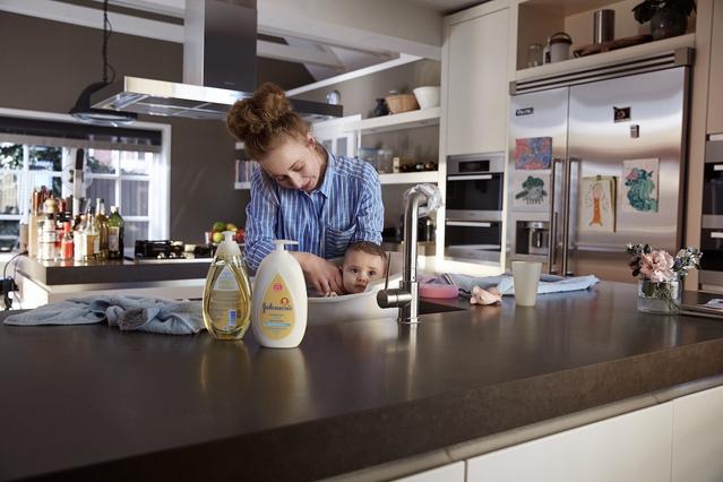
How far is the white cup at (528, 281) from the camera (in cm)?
184.3
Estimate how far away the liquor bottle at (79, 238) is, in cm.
371.3
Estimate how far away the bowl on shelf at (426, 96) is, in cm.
512.1
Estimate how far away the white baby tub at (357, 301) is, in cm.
153.6
